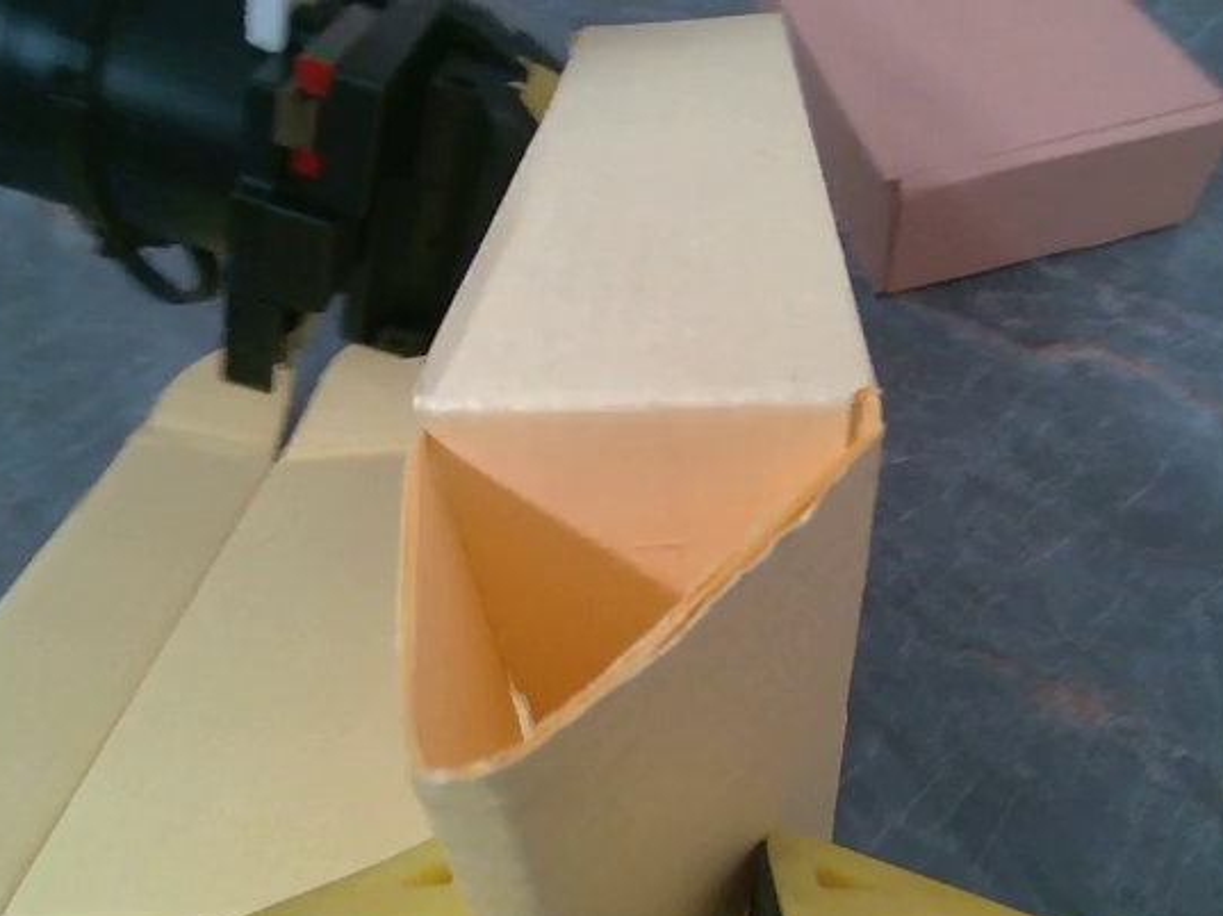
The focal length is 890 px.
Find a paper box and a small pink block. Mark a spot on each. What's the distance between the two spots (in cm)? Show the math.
Paper box: pixel (643, 468), depth ≈ 8.0 cm
Small pink block: pixel (991, 135), depth ≈ 26.1 cm
Gap across the image ≈ 15.3 cm
Depth gap = 26.1 - 8.0 = 18.1 cm
Distance = √(gap across the image² + depth gap²) = √(15.3² + 18.1²) = 23.7 cm
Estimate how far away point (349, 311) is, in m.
0.20
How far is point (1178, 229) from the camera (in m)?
0.29
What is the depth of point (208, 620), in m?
0.24
